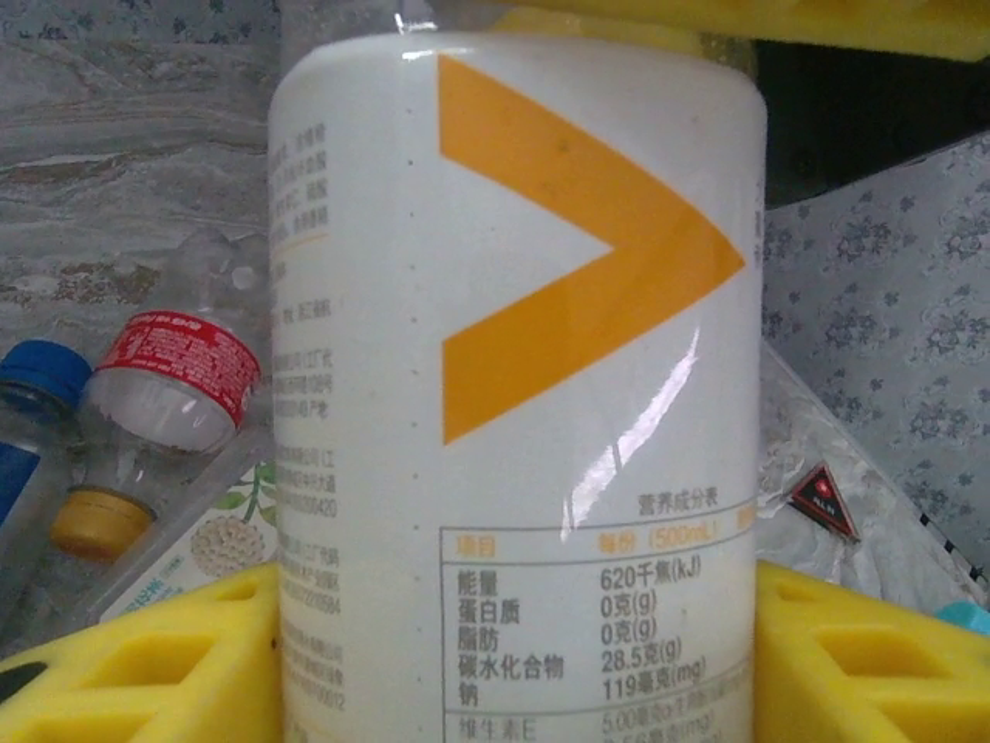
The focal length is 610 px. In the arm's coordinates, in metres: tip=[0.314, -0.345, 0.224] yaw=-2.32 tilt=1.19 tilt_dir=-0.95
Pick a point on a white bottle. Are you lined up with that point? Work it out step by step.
White bottle: pixel (511, 311)
Going straight down, the gripper lands at: (511, 600)
Offset right in the image ~ -0.024 m
Offset up in the image ~ 0.008 m
Image right, in the arm's axes = (cos(yaw), sin(yaw)) = (cos(-2.32), sin(-2.32)) = (-0.681, -0.732)
Image up, in the arm's axes = (-sin(yaw), cos(yaw)) = (0.732, -0.681)
Move = offset right * image right + offset up * image up = -0.024 * (-0.681, -0.732) + 0.008 * (0.732, -0.681) = (0.022, 0.012) m
Target = tip + move = (0.314, -0.345) + (0.022, 0.012) = (0.336, -0.333) m
Length of the move = sqrt(0.022**2 + 0.012**2) = 0.025 m
Lined up (within 0.02 m)? 0.025 >= 0.02, so no
